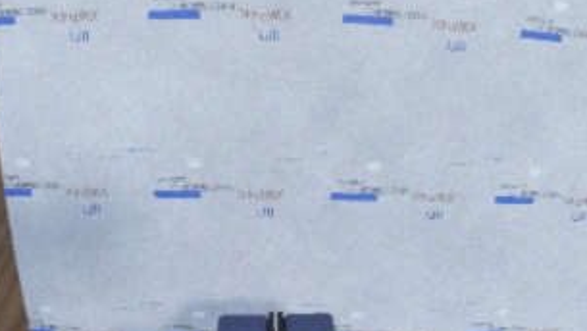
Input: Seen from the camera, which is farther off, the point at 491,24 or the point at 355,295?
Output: the point at 355,295
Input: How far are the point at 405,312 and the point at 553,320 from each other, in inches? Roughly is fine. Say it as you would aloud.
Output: two inches
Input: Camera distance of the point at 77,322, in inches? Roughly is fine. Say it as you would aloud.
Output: seven inches
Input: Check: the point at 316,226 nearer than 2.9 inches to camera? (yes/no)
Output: no
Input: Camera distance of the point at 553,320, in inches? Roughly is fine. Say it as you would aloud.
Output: eight inches
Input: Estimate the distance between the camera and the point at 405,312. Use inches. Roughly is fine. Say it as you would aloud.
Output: eight inches
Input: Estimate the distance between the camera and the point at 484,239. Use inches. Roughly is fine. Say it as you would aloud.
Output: seven inches
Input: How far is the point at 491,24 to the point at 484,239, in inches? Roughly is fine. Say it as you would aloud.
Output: three inches
